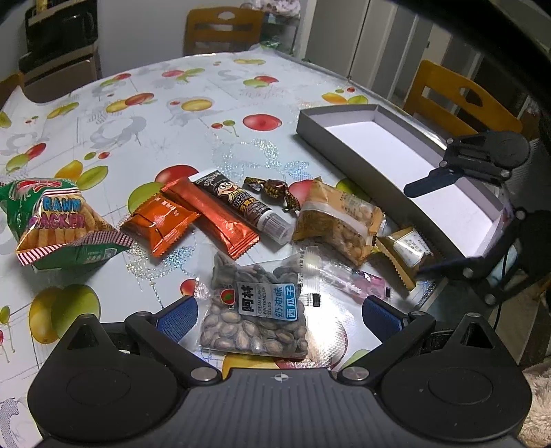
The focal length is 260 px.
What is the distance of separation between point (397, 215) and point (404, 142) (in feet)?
0.716

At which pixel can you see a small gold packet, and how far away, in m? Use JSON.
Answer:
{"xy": [403, 251], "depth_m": 0.223}

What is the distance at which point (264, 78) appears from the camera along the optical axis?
0.516 m

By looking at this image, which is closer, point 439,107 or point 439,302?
point 439,302

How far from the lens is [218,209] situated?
0.236 meters

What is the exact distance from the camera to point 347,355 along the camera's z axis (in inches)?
7.09

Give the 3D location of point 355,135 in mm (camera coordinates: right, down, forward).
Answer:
(116, -162, 387)

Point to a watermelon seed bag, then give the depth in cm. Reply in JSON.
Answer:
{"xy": [255, 316], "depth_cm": 17.6}

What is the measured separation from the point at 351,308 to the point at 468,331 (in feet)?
0.429

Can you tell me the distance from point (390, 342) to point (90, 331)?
10.4 cm

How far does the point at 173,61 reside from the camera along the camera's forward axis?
566 millimetres

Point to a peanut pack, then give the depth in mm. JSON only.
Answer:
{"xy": [338, 220], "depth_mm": 215}

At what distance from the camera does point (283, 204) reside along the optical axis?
269 millimetres

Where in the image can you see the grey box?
[327,124]

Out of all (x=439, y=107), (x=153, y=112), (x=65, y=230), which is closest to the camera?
(x=65, y=230)

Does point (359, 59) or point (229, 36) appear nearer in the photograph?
point (229, 36)

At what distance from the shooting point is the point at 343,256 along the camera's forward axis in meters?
0.234

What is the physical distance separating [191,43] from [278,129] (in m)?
1.314

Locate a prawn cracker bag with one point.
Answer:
(51, 220)

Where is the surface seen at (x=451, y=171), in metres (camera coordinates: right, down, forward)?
(0.158, -0.061, 0.201)

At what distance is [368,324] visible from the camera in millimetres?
133

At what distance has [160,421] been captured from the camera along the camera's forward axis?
39 millimetres

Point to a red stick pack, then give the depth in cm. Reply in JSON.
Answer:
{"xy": [220, 214], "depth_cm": 23.3}
